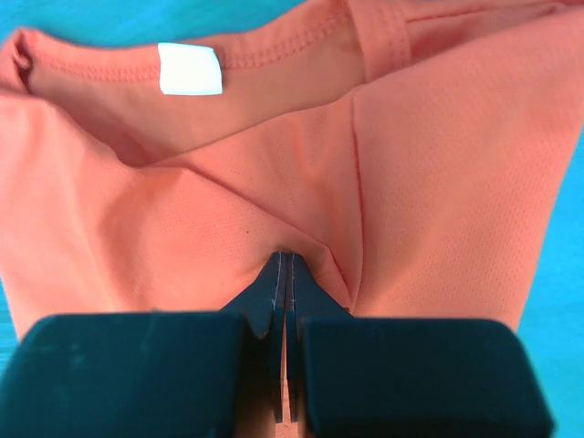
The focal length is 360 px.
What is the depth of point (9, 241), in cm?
16.5
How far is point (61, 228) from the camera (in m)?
0.16
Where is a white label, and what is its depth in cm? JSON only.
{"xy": [190, 69], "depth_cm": 13.4}
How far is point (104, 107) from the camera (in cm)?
15.0
